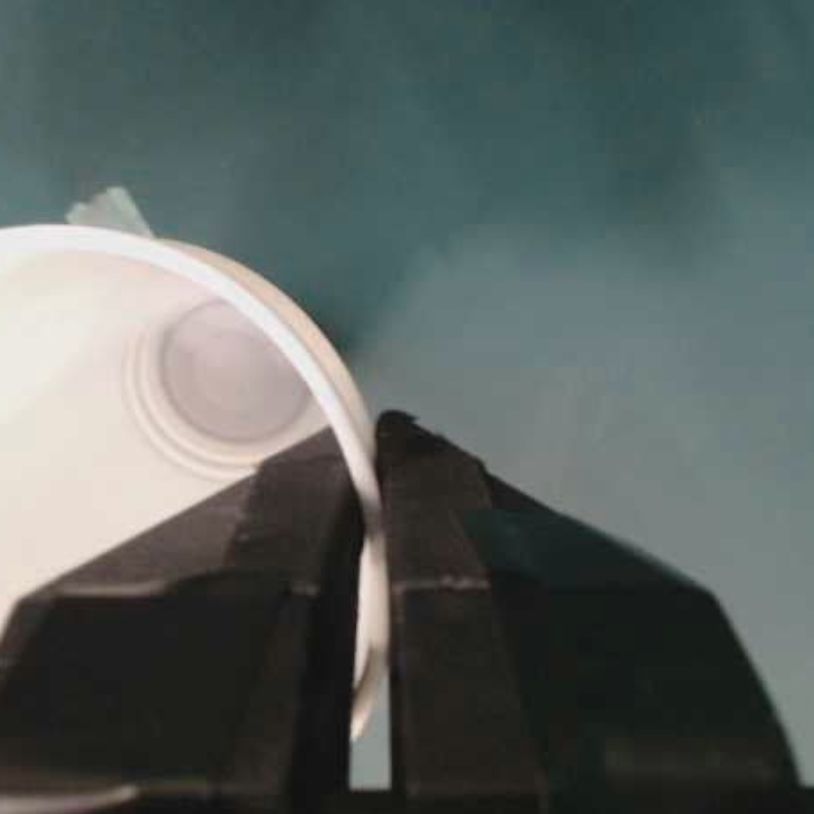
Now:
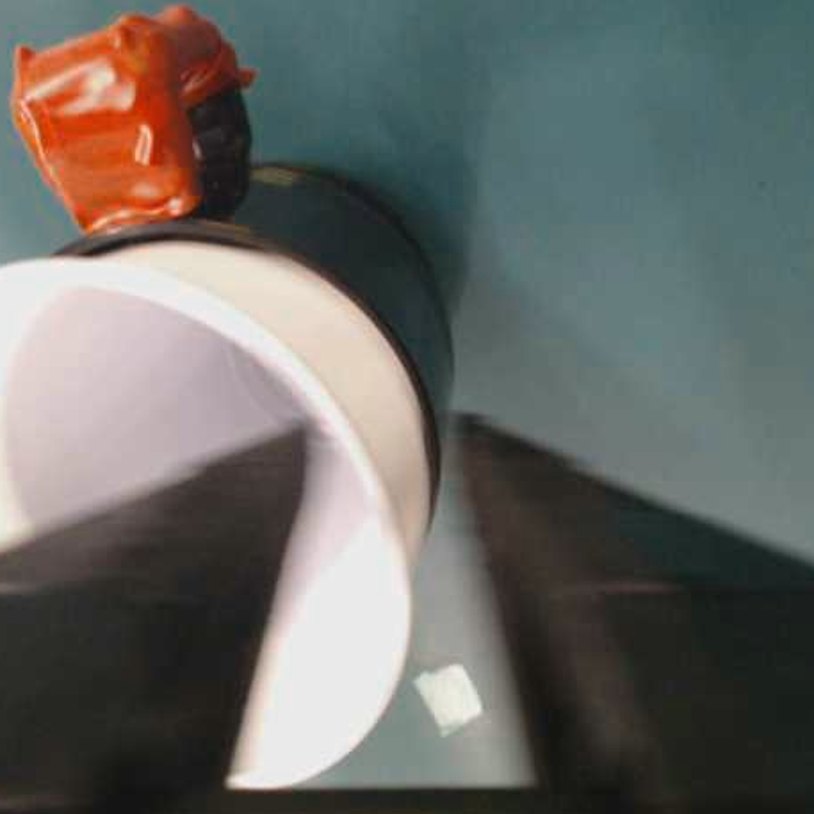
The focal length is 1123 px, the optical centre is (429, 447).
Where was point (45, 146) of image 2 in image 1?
out of view
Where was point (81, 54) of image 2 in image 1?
out of view
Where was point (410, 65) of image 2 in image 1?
out of view
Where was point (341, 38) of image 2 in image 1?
out of view
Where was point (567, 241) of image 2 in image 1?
out of view
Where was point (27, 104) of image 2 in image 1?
out of view
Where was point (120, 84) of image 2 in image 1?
out of view
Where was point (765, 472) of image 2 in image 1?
out of view
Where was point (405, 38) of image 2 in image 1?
out of view
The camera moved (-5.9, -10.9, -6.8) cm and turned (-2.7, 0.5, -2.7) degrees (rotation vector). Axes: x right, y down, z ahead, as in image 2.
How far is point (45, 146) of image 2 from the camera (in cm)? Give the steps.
Same point in image 1: out of view, so can't triangulate
Depth by eye ≈ 14.9 cm
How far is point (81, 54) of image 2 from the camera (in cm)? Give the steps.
Same point in image 1: out of view, so can't triangulate
Depth by eye ≈ 14.6 cm
